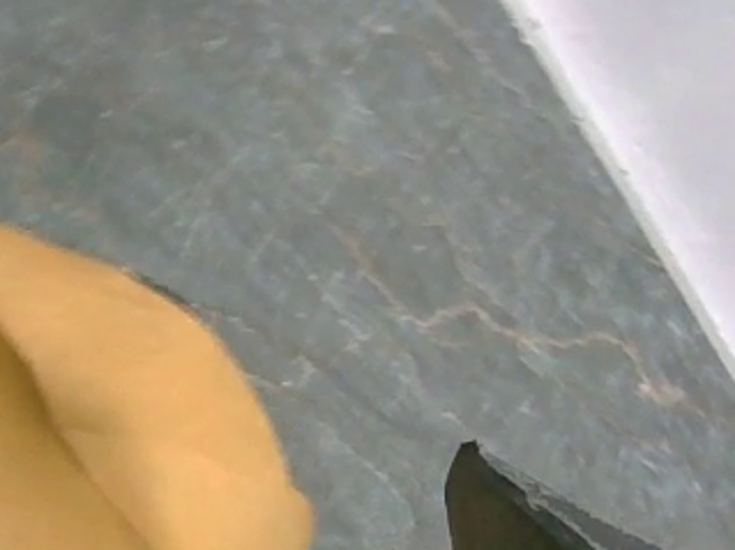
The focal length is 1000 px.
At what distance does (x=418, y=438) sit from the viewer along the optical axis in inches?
21.65

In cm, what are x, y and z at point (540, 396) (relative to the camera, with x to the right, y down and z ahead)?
(9.7, 7.2, 59.7)

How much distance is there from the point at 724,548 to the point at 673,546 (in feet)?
0.14

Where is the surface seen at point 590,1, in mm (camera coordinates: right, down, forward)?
(124, -156, 620)

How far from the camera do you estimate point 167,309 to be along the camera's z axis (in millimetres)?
224

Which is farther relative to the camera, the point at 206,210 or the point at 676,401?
the point at 676,401

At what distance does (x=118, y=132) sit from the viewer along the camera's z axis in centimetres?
48.6

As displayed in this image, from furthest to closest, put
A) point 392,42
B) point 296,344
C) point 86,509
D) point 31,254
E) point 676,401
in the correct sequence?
point 676,401
point 392,42
point 296,344
point 86,509
point 31,254

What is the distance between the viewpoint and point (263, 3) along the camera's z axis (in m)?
0.54

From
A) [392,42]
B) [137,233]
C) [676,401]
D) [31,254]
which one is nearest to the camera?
[31,254]

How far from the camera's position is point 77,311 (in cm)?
22.7

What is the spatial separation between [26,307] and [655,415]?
1.615 feet

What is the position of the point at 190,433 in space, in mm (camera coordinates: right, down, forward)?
(-45, 40, 245)

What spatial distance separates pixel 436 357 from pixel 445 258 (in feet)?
0.18

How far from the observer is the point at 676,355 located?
0.66m

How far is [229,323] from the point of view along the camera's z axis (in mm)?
501

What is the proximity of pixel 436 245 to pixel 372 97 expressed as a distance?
8.9 cm

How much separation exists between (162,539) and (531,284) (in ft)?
1.25

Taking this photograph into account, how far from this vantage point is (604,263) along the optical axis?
0.64 m

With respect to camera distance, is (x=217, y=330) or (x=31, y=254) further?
(x=217, y=330)

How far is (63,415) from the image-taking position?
10.23 inches

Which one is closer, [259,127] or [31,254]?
[31,254]

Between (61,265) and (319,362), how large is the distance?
312 millimetres
